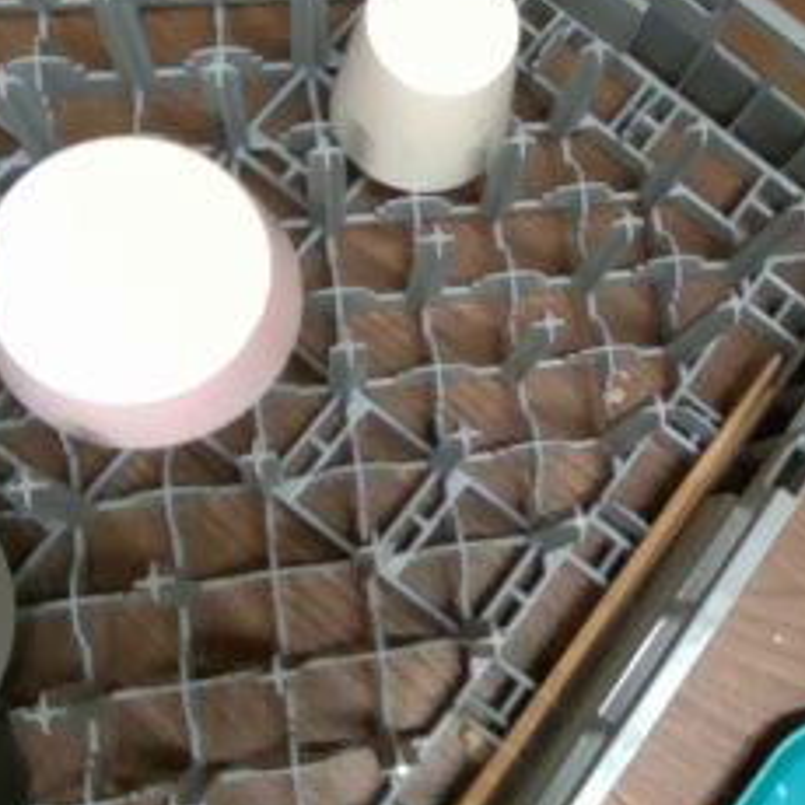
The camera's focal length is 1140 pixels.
<question>If you covered the half of the photo that doesn't show the pink cup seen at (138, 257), which half would stay visible, right or left?</question>
<answer>left</answer>
<question>If this image were displayed mirrored, would the pink cup show up on the right or left half?</question>
<answer>right</answer>
